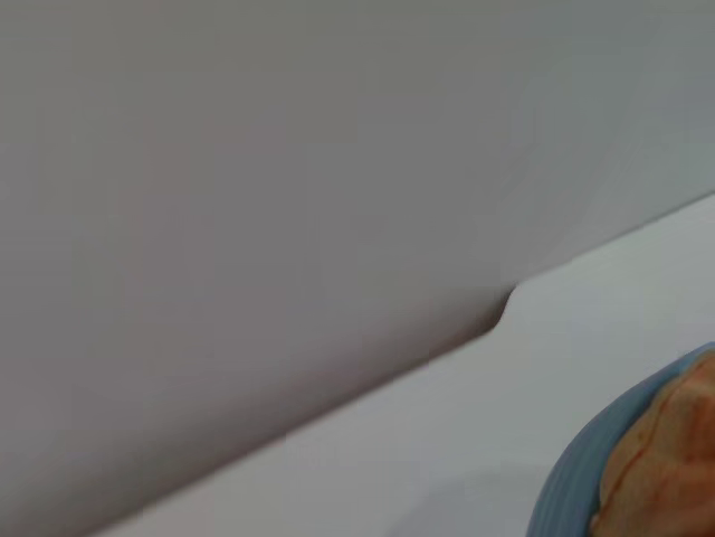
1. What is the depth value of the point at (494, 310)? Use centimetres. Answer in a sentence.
In this image, the depth of the point at (494, 310) is roughly 44.7 cm.
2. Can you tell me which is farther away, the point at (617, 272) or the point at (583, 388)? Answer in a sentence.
Checking the point at (617, 272) against the point at (583, 388), the farther from the camera turns out to be the point at (617, 272).
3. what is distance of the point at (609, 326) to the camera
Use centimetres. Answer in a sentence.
The camera is separated from the point at (609, 326) by 42.6 cm.
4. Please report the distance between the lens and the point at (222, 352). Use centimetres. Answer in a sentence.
The camera's distance to the point at (222, 352) comes out to 31.9 cm.
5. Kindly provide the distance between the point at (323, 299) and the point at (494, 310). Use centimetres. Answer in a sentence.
Taking depth into account, the point at (323, 299) and the point at (494, 310) are 15.3 cm apart.
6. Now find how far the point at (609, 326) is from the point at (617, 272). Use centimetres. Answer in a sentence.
The point at (609, 326) lies at a distance from the point at (617, 272) of about 5.6 cm.
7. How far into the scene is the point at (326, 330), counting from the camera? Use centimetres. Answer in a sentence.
From the viewpoint of this photo, the point at (326, 330) is 35.4 cm away.
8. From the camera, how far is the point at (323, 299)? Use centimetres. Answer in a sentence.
The camera is separated from the point at (323, 299) by 33.9 cm.
